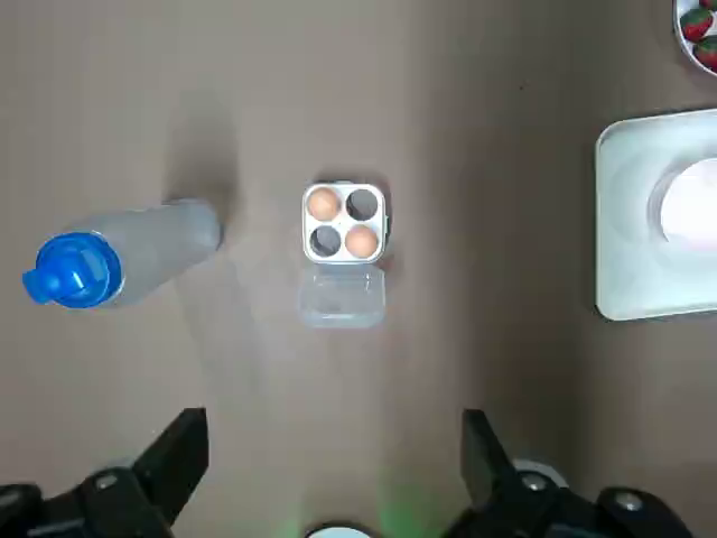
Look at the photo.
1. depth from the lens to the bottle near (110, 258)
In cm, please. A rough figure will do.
about 36 centimeters
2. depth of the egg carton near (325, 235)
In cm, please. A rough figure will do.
about 56 centimeters
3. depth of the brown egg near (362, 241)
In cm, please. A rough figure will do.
about 54 centimeters
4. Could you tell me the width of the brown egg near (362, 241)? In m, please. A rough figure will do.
about 0.04 meters
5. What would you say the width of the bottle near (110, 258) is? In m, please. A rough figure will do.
about 0.09 meters
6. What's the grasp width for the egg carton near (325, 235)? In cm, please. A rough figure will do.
about 11 centimeters
